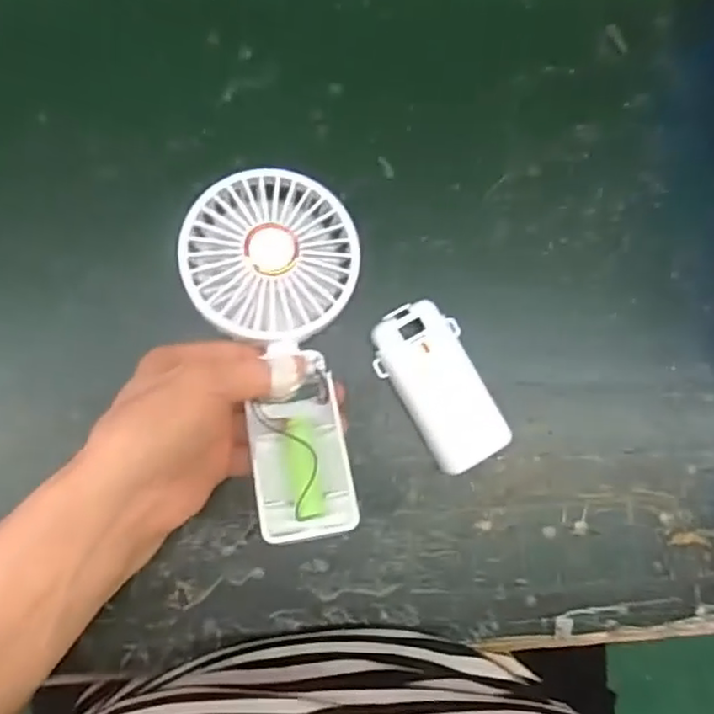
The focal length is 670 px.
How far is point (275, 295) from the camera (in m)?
0.32
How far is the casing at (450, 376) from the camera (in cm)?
36.7
